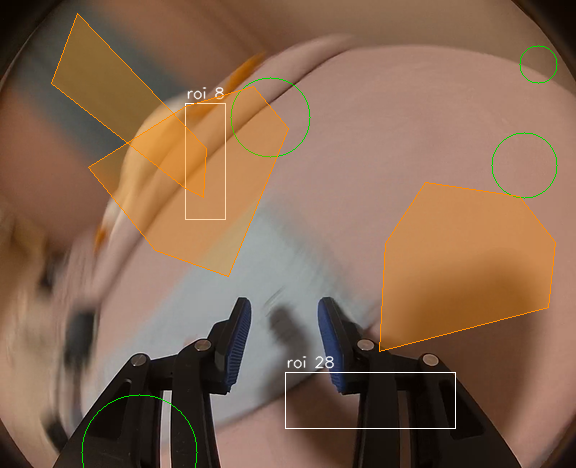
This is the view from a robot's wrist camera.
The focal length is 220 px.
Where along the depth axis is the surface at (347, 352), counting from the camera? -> Roughly 7.0 centimeters from the viewpoint.
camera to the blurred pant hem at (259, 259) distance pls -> 17.0 centimeters, roughly.
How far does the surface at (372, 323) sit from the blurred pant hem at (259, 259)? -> 9.9 centimeters
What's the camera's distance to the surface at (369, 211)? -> I'd say 13.0 centimeters.
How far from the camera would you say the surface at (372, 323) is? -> 9.7 centimeters, roughly.
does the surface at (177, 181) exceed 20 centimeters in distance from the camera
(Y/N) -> Y.
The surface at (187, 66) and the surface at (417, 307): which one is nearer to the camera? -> Pretty sure it's the surface at (417, 307).
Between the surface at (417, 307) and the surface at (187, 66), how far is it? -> 132.4 centimeters or so.
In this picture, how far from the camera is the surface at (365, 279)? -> The surface at (365, 279) sits about 11.1 centimeters away.
